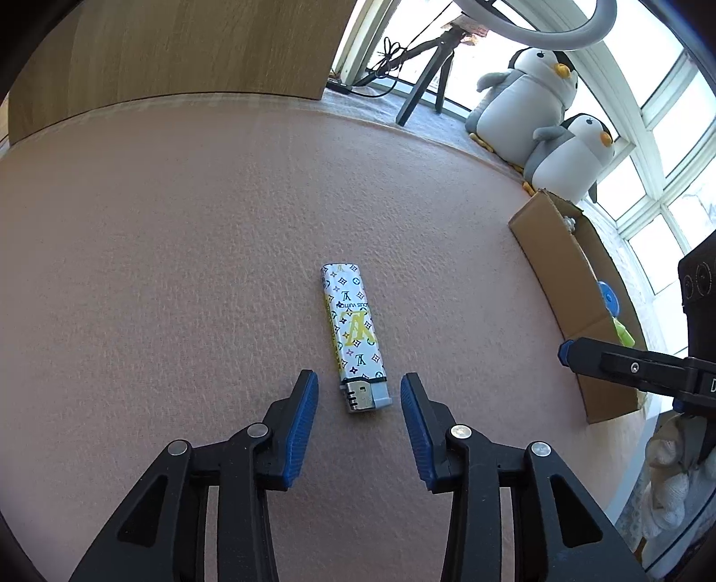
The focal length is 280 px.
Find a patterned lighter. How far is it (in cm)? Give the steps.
Location: (359, 358)
Opposite edges: (333, 340), (375, 331)
Span in the image = √((375 - 333)² + (340 - 331)²) = 43 px
True span ≈ 2.2 cm
Depth = focal length × true span / span in the image = 280 × 2.2 / 43 = 14.3 cm
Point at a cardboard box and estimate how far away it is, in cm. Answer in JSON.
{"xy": [560, 263], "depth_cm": 22.4}
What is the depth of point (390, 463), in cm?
12.3
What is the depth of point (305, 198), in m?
0.185
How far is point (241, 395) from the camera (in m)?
0.115
